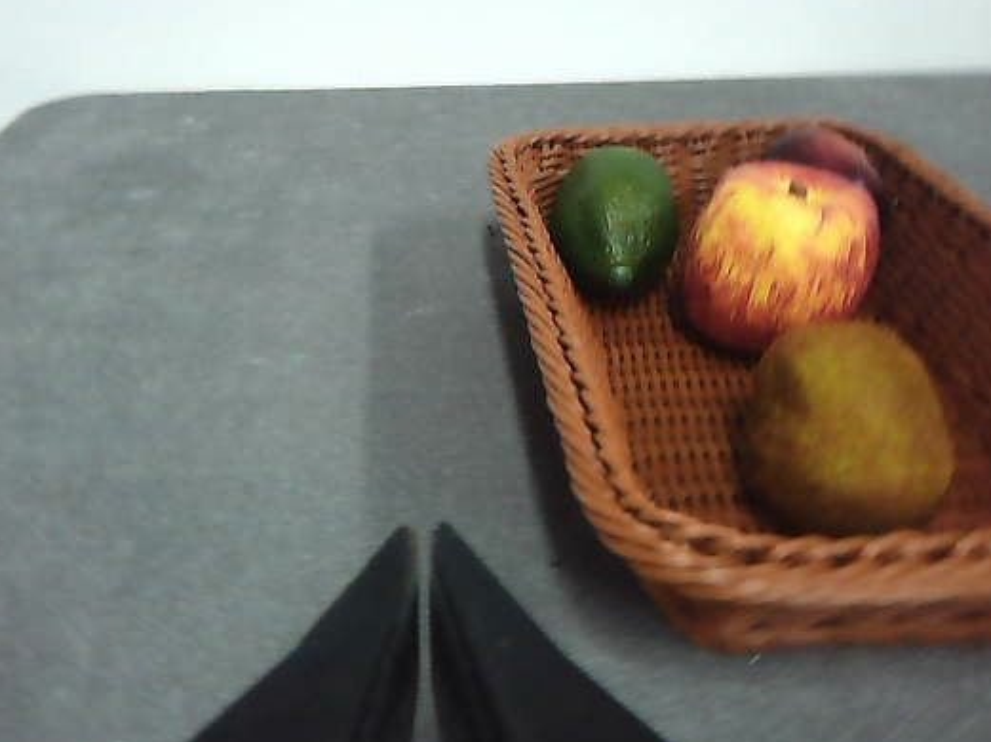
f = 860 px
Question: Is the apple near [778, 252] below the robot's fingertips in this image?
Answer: no

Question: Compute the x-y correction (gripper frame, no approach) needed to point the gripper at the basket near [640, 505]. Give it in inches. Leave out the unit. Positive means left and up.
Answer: (-2.0, -1.5)

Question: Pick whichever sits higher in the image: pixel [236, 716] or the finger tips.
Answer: the finger tips

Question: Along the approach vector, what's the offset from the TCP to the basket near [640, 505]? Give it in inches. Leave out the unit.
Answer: 3.0

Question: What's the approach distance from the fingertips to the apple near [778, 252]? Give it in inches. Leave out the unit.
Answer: 7.9

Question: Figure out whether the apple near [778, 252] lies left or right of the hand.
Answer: right

